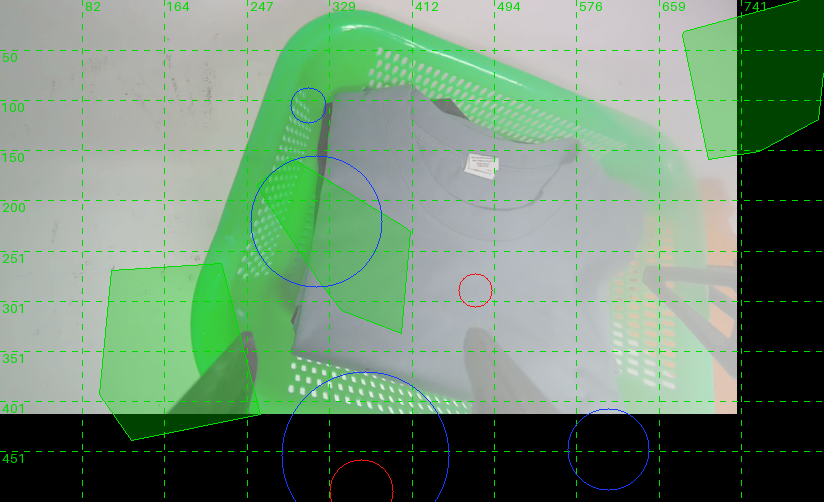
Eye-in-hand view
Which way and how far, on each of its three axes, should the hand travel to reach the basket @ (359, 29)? Head 0.004 metres to the left, 0.073 metres up and 0.184 metres forward.
